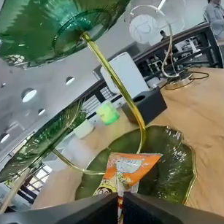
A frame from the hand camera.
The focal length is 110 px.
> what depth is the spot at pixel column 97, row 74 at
Its depth is about 5.87 m.
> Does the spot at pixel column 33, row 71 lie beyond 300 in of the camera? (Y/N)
N
